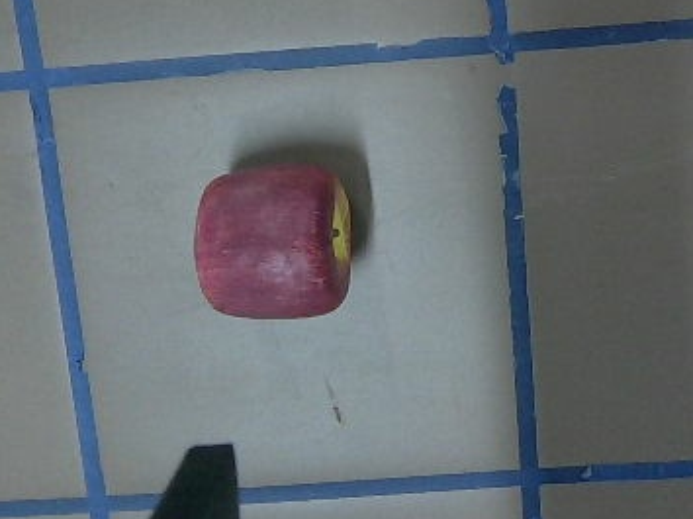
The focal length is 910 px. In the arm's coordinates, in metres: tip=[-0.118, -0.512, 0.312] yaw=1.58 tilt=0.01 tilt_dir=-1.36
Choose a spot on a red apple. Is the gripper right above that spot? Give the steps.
Red apple: at (271, 243)
Spot straight below the gripper: (472, 175)
Gap right in the image ≈ -0.094 m
Gap up in the image ≈ -0.019 m
Image right, in the arm's axes = (cos(yaw), sin(yaw)) = (cos(1.58), sin(1.58)) = (-0.009, 1.000)
Image up, in the arm's axes = (-sin(yaw), cos(yaw)) = (-1.000, -0.009)
Move = gap right × image right + gap up × image up = -0.094 × (-0.009, 1.000) + (-0.019) × (-1.000, -0.009) = (0.020, -0.094) m
Target = tip + move = (-0.118, -0.512) + (0.020, -0.094) = (-0.098, -0.606) m
Length of the move = √(0.020² + (-0.094)²) = 0.096 m
Lined up (within 0.02 m)? 0.096 ≥ 0.02, so no
